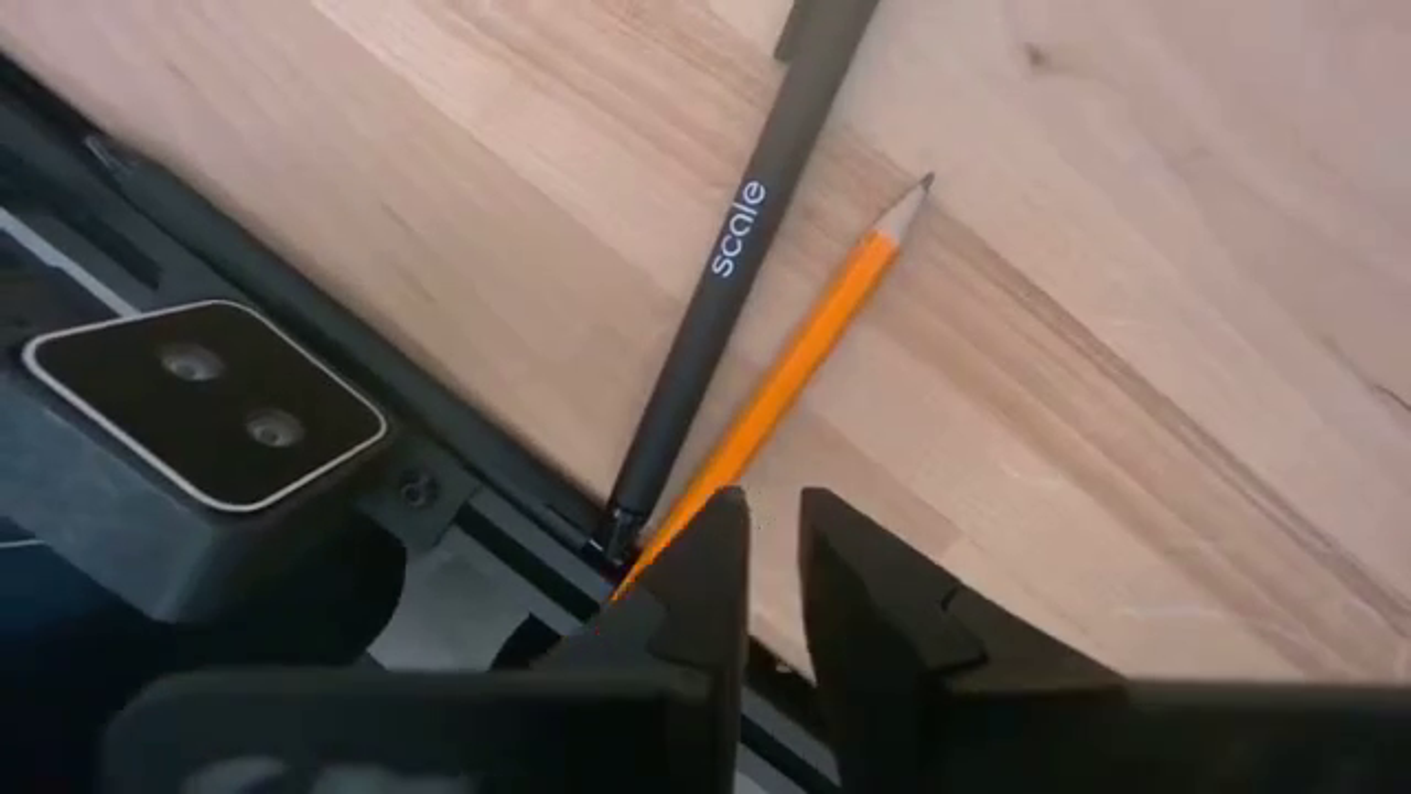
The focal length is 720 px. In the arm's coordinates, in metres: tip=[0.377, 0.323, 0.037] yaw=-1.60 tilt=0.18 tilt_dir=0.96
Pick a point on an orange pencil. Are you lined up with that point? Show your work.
Orange pencil: at (805, 342)
Where the gripper would land: (783, 436)
Offset right in the picture: about 0.003 m
Offset up in the picture: about 0.020 m
Picture right, in the arm's axes = (cos(yaw), sin(yaw)) = (cos(-1.60), sin(-1.60)) = (-0.029, -1.000)
Picture up, in the arm's axes = (-sin(yaw), cos(yaw)) = (1.000, -0.029)
Move = offset right * picture right + offset up * picture up = 0.003 * (-0.029, -1.000) + 0.020 * (1.000, -0.029) = (0.020, -0.004) m
New position = tip + move = (0.377, 0.323) + (0.020, -0.004) = (0.397, 0.319) m
Length of the move = sqrt(0.020^2 + (-0.004)^2) = 0.02040 m
Lined up (within 0.02 m)? 0.02040 >= 0.02, so no
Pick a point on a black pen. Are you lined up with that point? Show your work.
Black pen: at (728, 287)
Where the gripper would land: (783, 436)
Offset right in the picture: about -0.011 m
Offset up in the picture: about 0.031 m
Picture right, in the arm's axes = (cos(yaw), sin(yaw)) = (cos(-1.60), sin(-1.60)) = (-0.029, -1.000)
Picture up, in the arm's axes = (-sin(yaw), cos(yaw)) = (1.000, -0.029)
Move = offset right * picture right + offset up * picture up = -0.011 * (-0.029, -1.000) + 0.031 * (1.000, -0.029) = (0.031, 0.010) m
New position = tip + move = (0.377, 0.323) + (0.031, 0.010) = (0.408, 0.333) m
Length of the move = sqrt(0.031^2 + 0.010^2) = 0.033 m
Lined up (within 0.02 m)? 0.033 >= 0.02, so no
